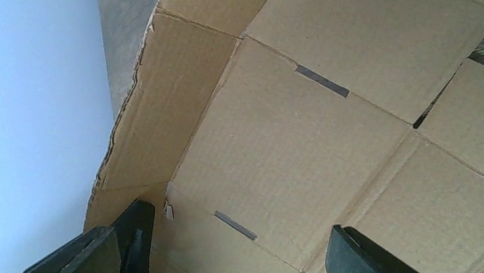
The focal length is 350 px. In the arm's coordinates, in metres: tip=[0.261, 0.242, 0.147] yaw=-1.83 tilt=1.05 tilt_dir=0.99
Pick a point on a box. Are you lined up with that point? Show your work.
Box: at (277, 98)
Going straight down, the gripper lands at: (466, 172)
Error right in the image ≈ -0.086 m
Error up in the image ≈ 0.031 m
Image right, in the arm's axes = (cos(yaw), sin(yaw)) = (cos(-1.83), sin(-1.83)) = (-0.256, -0.967)
Image up, in the arm's axes = (-sin(yaw), cos(yaw)) = (0.967, -0.256)
Move = error right · image right + error up · image up = -0.086 · (-0.256, -0.967) + 0.031 · (0.967, -0.256) = (0.052, 0.075) m
Goal = tip + move = (0.261, 0.242) + (0.052, 0.075) = (0.313, 0.317) m
Distance to move = √(0.052² + 0.075²) = 0.091 m
Lined up (within 0.02 m)? 0.091 ≥ 0.02, so no
